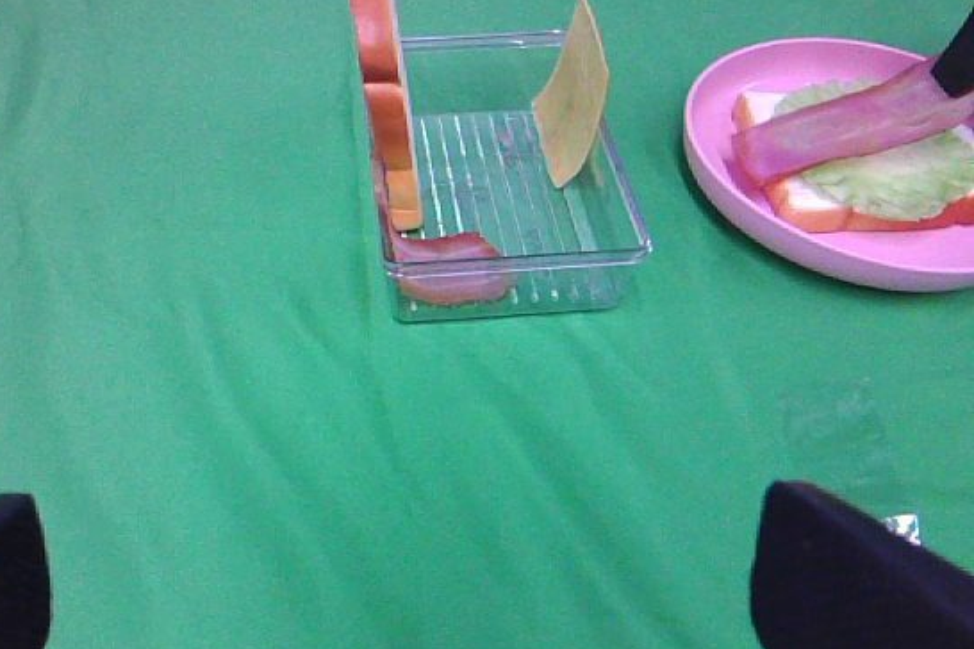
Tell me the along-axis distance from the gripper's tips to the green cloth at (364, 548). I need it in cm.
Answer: Roughly 21.8 cm.
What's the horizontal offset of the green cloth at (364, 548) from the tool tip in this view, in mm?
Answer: Something like 12 mm left.
